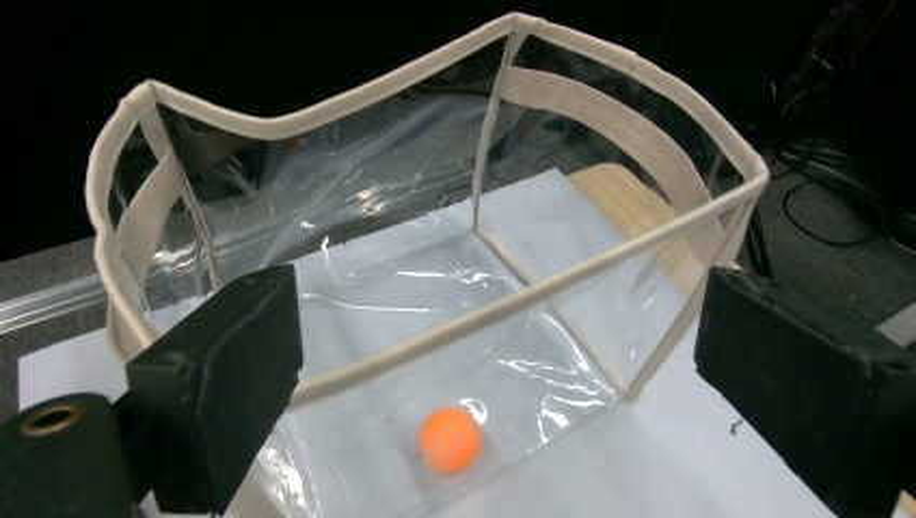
Input: In this picture, how far from the camera is the orange ping-pong ball?
Options: 29.5 cm | 13.7 cm
Output: 29.5 cm
Input: Does the orange ping-pong ball fit in 10 cm of space side to side?
Options: No | Yes
Output: Yes
